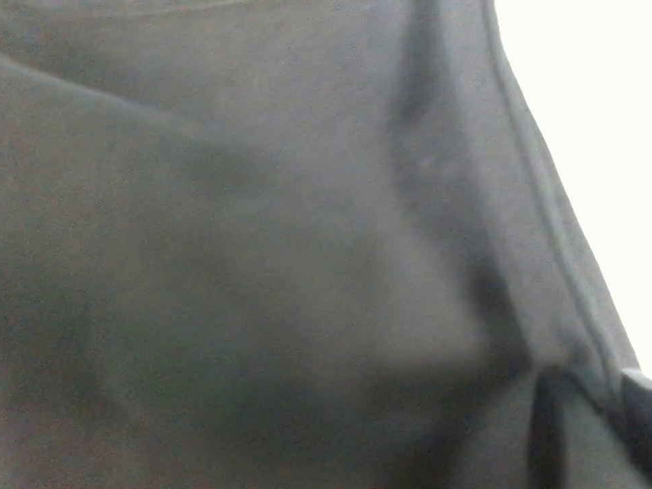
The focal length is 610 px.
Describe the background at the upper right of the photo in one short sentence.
It is a plain, bright white area.
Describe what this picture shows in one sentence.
A blurry close-up of dark grey fabric with soft folds and a seam along its right edge, against a bright white background.
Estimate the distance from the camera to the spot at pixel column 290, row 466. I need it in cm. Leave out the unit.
15.2
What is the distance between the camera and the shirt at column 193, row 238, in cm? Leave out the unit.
17.0
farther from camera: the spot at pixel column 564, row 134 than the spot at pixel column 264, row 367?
yes
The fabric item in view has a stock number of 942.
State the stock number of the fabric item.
Stock number 942
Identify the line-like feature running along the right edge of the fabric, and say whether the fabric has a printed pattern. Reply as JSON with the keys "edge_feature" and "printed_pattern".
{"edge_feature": "seam", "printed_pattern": false}
